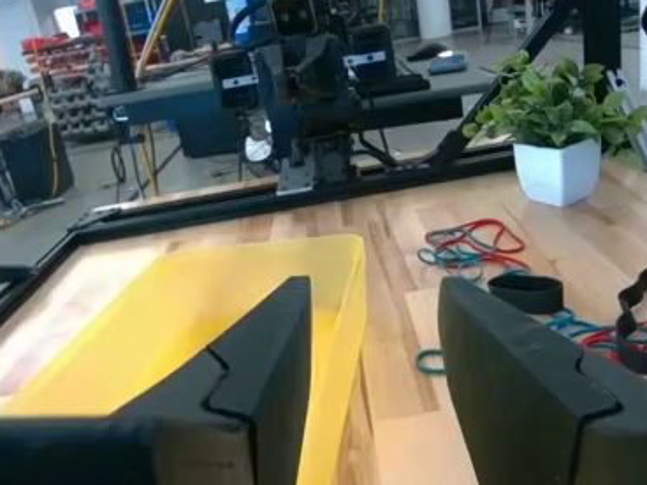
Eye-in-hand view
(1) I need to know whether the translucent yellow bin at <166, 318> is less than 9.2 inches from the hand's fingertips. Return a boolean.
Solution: false
